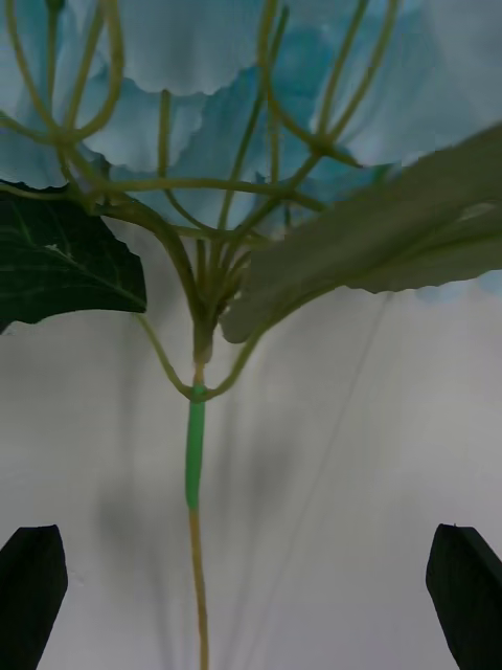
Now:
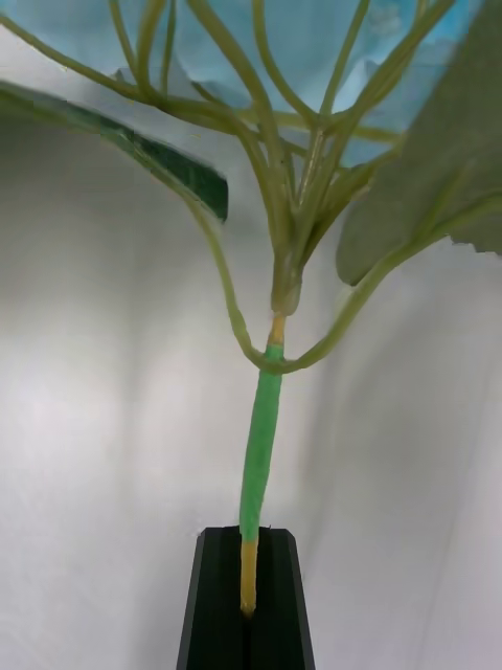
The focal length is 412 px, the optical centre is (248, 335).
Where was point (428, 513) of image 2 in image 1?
[316, 414]
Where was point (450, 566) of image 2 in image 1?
[331, 463]
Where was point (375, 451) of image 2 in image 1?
[273, 352]
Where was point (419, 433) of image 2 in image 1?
[316, 340]
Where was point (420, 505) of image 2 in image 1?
[310, 406]
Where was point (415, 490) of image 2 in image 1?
[307, 392]
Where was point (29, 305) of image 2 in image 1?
out of view
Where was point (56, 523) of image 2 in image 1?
out of view
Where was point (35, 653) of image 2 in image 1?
out of view
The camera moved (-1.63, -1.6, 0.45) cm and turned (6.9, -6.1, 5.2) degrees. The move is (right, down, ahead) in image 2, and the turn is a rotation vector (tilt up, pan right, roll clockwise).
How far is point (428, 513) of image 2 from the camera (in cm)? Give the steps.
Match in image 1: (316, 414)
Lens distortion: small
With the camera's turn undone = (316, 414) rotated by (-6.9, 6.1, -5.2) degrees = (375, 461)
Parallax in x = 375 - 428 = -53 px
Pixels from centre = 375 - 248 = 127 px
Depth = (focal length × move right - pixels from centre × move ahead) / parallax = (412 × (-1.63) - 127 × 0.45) / (-53) = (-671.56 - 57.15) / (-53) = -728.71 / (-53) = 13.7 cm
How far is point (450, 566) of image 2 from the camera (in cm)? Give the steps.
Match in image 1: (331, 463)
Lens distortion: small
With the camera's turn undone = (331, 463) rotated by (-6.9, 6.1, -5.2) degrees = (398, 514)
Parallax in x = 398 - 450 = -52 px
Pixels from centre = 398 - 248 = 150 px
Depth = (focal length × move right - pixels from centre × move ahead) / parallax = (412 × (-1.63) - 150 × 0.45) / (-52) = (-671.56 - 67.5) / (-52) = -739.06 / (-52) = 14.2 cm
